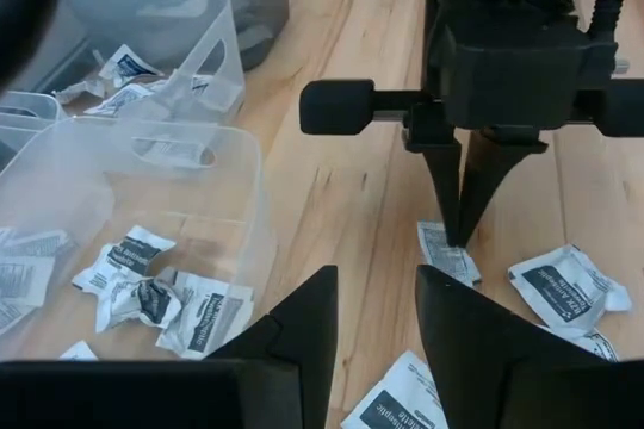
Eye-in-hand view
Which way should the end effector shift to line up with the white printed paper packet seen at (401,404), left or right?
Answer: right
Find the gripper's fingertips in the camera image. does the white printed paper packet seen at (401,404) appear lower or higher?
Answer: lower
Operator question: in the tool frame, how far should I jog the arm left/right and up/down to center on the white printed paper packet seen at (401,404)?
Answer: 0.019 m to the right, 0.102 m down
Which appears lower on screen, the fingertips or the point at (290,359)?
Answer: the point at (290,359)
